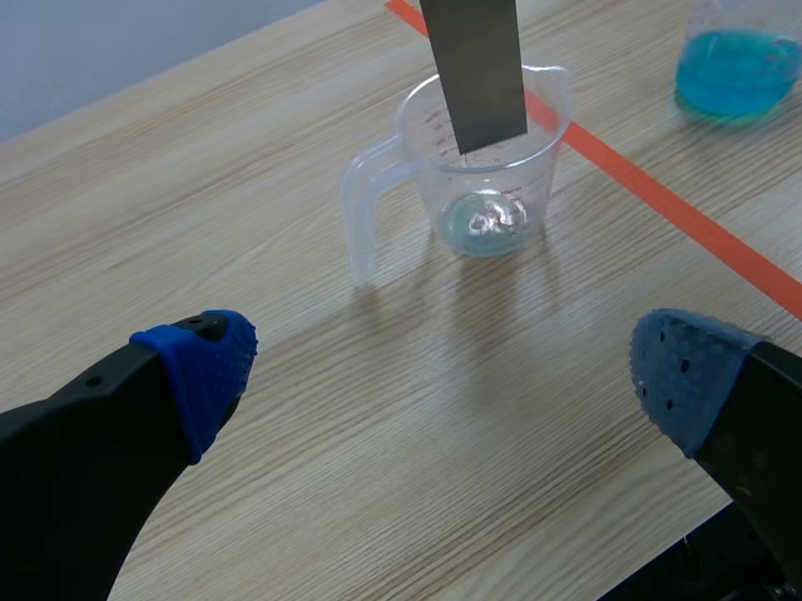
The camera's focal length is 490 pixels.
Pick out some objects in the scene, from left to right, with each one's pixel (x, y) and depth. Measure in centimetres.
clear plastic measuring cup: [489, 200]; 25.9 cm
cup with blue liquid: [738, 58]; 31.6 cm
orange tape strip: [757, 269]; 27.9 cm

